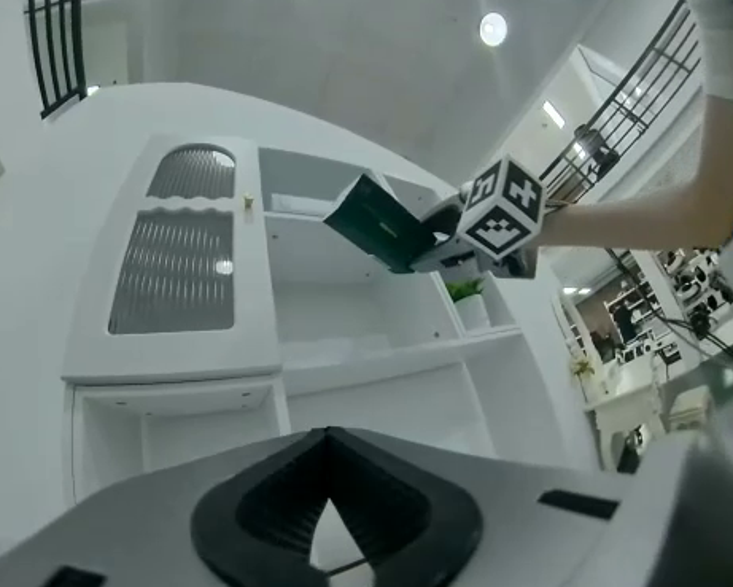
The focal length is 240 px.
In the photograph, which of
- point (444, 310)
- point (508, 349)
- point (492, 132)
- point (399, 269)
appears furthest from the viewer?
point (492, 132)

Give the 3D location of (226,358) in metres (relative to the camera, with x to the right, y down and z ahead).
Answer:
(-0.176, 0.083, 0.265)

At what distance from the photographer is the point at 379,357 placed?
393 mm

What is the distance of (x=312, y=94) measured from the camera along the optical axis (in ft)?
10.71

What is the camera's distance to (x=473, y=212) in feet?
0.85

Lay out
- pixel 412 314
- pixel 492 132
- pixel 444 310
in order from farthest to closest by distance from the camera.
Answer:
pixel 492 132, pixel 412 314, pixel 444 310

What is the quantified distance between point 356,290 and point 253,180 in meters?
0.45

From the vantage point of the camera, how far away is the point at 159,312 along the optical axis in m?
0.25

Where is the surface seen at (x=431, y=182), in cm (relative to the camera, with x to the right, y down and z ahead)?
(53.3, -87.8, 184.2)

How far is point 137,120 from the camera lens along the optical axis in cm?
82.6

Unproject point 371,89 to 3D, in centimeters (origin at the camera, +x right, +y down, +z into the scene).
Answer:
(20.6, -333.7, 335.5)

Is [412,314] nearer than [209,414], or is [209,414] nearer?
[209,414]

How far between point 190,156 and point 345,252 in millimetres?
470

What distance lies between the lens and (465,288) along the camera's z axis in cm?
64.6

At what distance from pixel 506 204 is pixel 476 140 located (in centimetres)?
522.8

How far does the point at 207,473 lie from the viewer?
0.06 m

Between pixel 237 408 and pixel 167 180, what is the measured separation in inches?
19.86

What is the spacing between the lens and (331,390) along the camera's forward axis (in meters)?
0.56

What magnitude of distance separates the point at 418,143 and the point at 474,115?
1.15 metres

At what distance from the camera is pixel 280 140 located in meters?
1.21

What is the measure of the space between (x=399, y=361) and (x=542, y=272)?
2.15 meters

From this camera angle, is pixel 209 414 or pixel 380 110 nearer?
pixel 209 414
